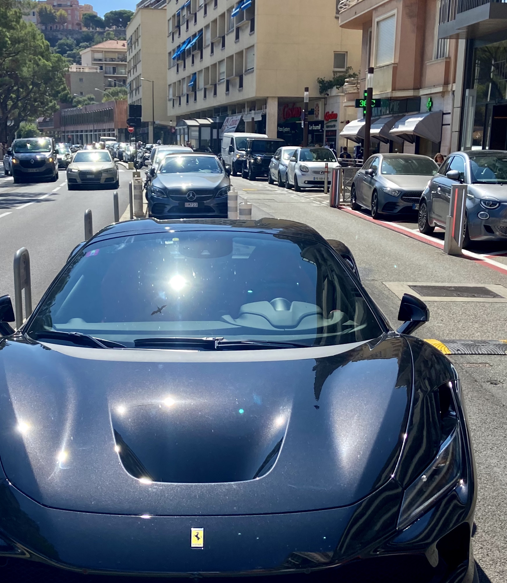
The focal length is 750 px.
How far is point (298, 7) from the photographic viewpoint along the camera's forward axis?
46.8 m

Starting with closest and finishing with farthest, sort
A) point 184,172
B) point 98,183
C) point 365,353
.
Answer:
point 365,353 < point 184,172 < point 98,183

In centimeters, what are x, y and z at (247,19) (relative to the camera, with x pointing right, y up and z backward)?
(-38, 1817, -4950)

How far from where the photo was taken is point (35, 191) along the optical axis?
28755 mm

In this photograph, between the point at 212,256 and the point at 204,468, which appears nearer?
the point at 204,468

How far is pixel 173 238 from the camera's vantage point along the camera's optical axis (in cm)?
415

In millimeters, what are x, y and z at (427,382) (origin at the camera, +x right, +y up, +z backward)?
(694, -362, -3099)

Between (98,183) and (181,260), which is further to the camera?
(98,183)

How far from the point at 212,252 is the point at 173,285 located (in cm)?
36

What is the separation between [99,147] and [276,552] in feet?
114

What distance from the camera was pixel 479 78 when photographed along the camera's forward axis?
80.6ft

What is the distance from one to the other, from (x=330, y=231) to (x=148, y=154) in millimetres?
15270

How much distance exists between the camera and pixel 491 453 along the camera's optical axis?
15.1ft

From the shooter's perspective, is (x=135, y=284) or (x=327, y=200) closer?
(x=135, y=284)

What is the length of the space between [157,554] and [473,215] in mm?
11466

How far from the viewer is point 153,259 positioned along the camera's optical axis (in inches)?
155

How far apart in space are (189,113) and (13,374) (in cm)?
7566

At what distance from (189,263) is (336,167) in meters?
19.5

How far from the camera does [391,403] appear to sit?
9.43 feet

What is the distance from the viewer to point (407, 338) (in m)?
3.60

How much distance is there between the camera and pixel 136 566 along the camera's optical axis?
2.22 meters

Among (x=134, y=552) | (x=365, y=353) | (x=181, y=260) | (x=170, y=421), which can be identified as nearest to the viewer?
(x=134, y=552)

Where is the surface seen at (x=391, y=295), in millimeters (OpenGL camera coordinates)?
(1685, -36, -9379)
